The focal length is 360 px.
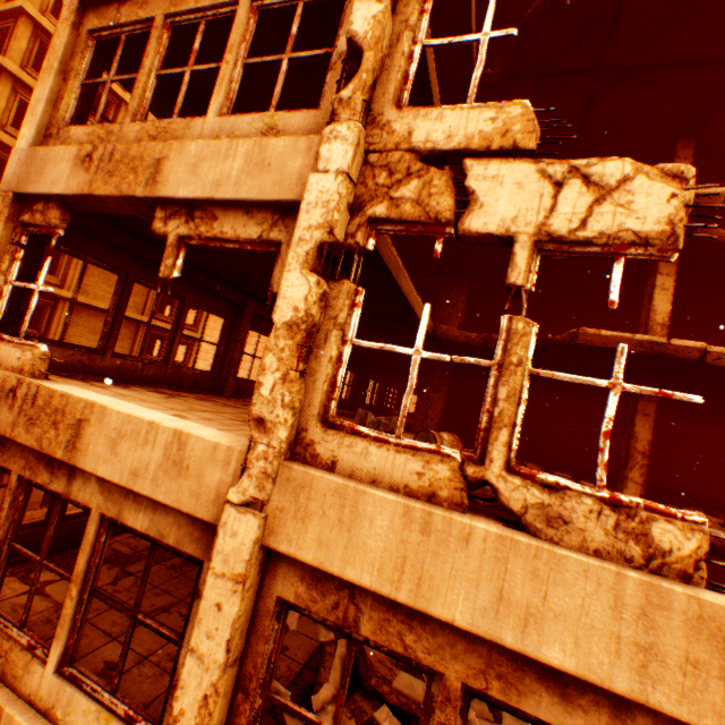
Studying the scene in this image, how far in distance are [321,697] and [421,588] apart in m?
3.01

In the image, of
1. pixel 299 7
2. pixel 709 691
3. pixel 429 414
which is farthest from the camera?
pixel 429 414

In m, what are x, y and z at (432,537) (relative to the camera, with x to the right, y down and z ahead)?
(0.49, 1.23, 2.55)

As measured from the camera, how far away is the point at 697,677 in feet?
6.57

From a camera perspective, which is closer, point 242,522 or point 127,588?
point 242,522

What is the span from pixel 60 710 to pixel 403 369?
51.8ft

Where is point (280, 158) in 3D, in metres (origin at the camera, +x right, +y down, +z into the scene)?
(-0.81, -2.01, 3.56)

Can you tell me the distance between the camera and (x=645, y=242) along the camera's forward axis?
8.52ft

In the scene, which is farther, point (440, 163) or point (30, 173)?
point (30, 173)

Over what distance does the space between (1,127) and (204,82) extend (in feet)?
58.5

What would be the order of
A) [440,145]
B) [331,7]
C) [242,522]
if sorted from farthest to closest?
1. [331,7]
2. [440,145]
3. [242,522]

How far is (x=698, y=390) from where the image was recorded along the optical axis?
28.2 feet

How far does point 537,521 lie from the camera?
8.12 feet

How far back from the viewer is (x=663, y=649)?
2.07 m

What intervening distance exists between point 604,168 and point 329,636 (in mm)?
6873

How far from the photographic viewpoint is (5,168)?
63.2ft

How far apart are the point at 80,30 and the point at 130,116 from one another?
2.22 m

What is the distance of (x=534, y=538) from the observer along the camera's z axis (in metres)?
2.41

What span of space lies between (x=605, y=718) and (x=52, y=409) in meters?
5.46

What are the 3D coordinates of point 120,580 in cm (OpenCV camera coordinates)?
(-391, 352, 586)

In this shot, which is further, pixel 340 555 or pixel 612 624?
pixel 340 555

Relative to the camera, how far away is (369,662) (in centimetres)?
430

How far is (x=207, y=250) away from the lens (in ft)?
21.1
